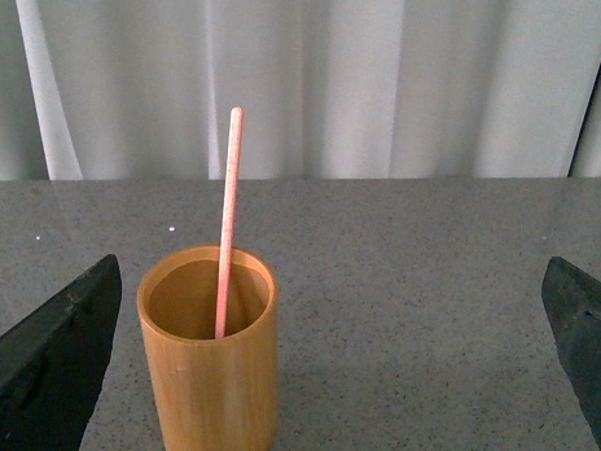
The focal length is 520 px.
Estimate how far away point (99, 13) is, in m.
0.547
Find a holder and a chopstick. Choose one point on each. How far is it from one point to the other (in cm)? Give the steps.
Holder: pixel (207, 395), depth ≈ 29.1 cm
Chopstick: pixel (229, 213), depth ≈ 32.7 cm
Gap in the image plane ≈ 10.0 cm
Depth gap = 32.7 − 29.1 = 3.6 cm
Straight-line distance = √(gap in the image plane² + depth gap²) = √(10.0² + 3.6²) = 10.6 cm
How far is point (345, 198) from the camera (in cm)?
61.6
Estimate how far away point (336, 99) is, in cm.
60.9
